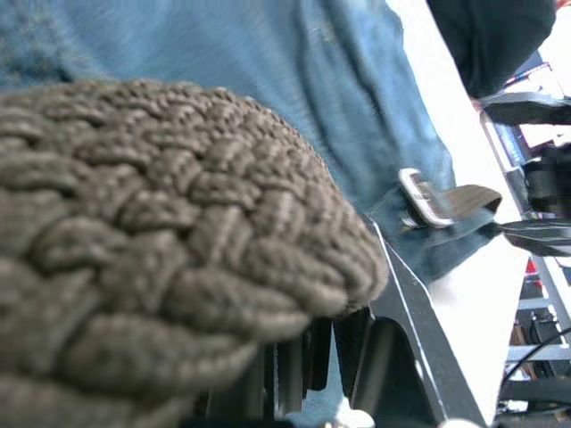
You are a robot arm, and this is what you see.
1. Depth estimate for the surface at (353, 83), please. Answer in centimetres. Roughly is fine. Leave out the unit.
24
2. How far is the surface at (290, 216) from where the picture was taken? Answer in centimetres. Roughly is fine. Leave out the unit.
6
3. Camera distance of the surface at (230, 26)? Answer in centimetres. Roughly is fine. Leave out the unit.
16
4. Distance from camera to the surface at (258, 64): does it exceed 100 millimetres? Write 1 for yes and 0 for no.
1
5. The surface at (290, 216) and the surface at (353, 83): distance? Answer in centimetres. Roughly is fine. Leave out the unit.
21
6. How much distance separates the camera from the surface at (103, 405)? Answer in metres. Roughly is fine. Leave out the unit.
0.04
